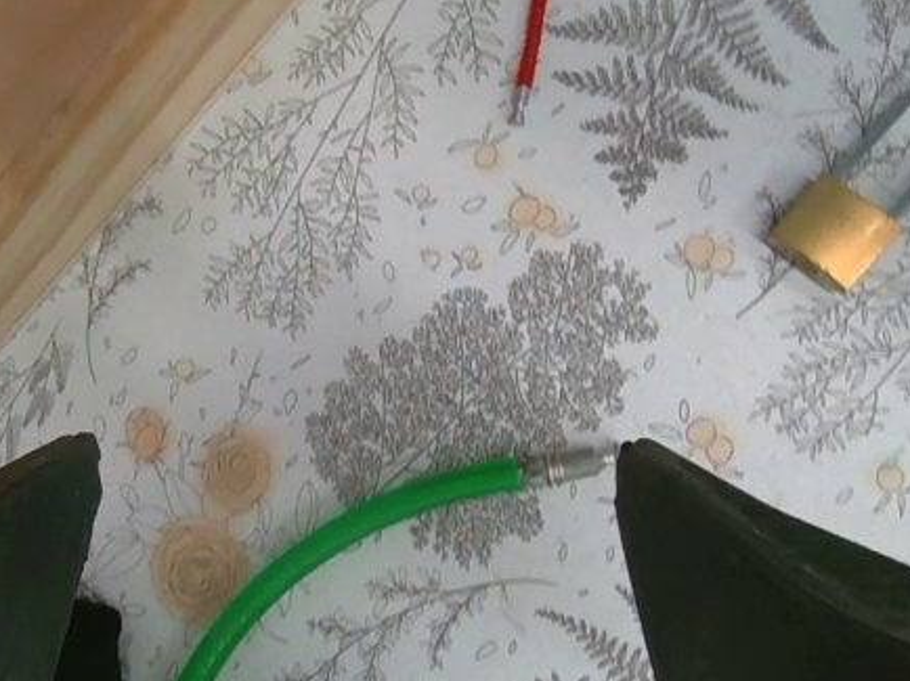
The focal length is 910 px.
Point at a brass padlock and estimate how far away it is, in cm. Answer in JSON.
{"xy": [833, 233], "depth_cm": 27.8}
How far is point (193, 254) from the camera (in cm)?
34.5
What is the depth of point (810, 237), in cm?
28.1
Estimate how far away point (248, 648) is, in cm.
33.2
